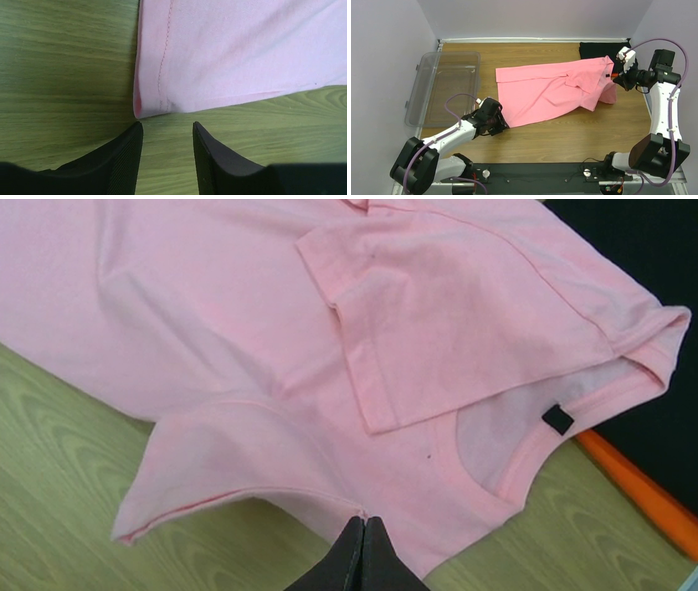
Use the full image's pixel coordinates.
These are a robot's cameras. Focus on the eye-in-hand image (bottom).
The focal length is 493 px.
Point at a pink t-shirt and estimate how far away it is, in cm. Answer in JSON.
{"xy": [233, 314], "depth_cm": 34.6}
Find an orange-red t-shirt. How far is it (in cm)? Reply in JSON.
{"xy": [639, 501], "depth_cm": 37.8}
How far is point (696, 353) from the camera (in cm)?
35.3
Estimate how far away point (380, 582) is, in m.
0.09
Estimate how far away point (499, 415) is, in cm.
37.0
